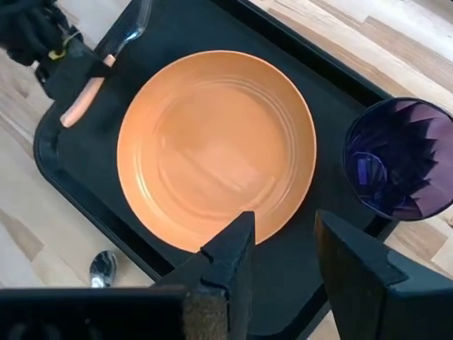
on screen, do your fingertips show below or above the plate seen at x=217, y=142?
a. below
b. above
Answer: a
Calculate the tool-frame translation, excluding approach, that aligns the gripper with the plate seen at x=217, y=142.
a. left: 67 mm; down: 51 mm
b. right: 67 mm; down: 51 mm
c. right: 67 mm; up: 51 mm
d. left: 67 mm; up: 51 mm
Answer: a
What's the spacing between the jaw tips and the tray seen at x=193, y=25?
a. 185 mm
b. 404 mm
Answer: b
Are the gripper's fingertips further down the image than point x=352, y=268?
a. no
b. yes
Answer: a
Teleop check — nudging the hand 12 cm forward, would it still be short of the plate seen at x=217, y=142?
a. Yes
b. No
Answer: a
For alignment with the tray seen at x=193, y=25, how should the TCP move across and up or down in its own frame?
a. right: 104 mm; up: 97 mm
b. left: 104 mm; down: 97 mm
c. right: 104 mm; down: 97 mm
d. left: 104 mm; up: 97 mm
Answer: d
